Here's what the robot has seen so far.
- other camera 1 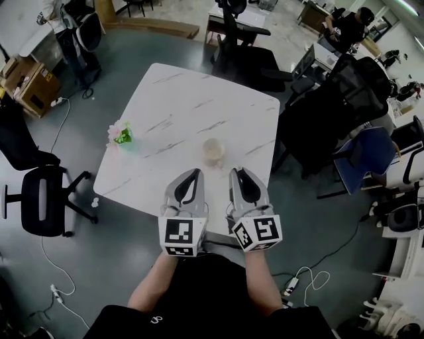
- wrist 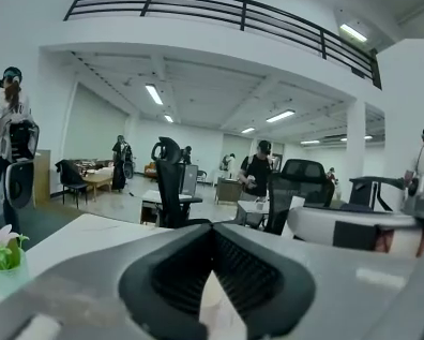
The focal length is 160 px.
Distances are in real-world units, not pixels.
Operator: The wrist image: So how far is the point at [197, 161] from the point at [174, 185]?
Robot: 427cm
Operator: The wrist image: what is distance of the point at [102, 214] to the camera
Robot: 246cm
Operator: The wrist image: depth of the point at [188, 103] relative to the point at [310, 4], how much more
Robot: 220cm
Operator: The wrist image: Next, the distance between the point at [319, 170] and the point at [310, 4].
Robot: 336cm
